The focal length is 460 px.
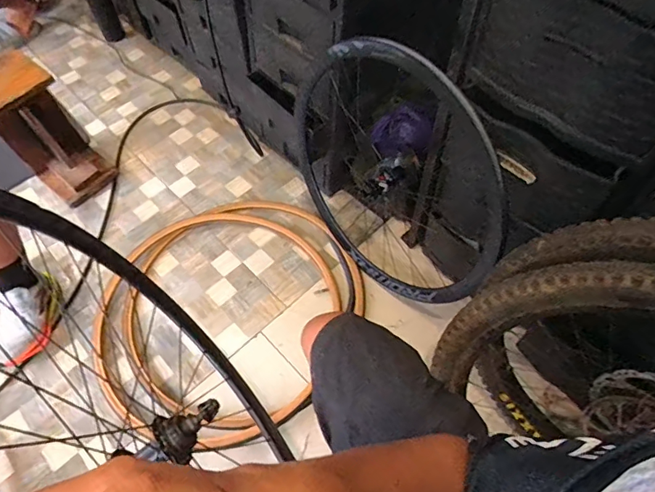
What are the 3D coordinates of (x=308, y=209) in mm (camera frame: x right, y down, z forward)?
(-60, -111, 1390)

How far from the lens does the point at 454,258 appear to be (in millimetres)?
1135

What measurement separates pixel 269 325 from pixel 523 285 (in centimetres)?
69.5

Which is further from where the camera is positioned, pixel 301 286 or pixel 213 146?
pixel 213 146

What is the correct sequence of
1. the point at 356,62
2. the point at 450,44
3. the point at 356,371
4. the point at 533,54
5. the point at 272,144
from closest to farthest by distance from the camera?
the point at 356,371, the point at 533,54, the point at 450,44, the point at 356,62, the point at 272,144

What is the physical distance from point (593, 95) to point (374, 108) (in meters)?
0.628

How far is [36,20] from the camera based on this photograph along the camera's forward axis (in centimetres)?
195.7

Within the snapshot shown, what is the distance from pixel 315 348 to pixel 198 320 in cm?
66.6

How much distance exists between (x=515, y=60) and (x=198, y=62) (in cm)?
117.4

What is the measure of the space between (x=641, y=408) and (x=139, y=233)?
50.99 inches

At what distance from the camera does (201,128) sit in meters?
1.637

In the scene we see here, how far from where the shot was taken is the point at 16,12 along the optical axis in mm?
1873

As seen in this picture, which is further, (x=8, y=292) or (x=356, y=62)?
(x=8, y=292)

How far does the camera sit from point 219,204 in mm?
1424

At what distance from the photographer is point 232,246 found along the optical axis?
1352 millimetres

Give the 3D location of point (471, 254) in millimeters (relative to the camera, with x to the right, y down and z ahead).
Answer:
(336, 20, 1079)

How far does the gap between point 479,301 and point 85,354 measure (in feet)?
3.257

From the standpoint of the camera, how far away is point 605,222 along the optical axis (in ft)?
2.252

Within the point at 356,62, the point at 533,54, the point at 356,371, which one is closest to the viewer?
the point at 356,371

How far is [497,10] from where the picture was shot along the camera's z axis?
28.32 inches

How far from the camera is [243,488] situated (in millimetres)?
271

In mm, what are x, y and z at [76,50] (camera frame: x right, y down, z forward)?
(-1042, -807, 1859)

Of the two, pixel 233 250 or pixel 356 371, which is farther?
pixel 233 250
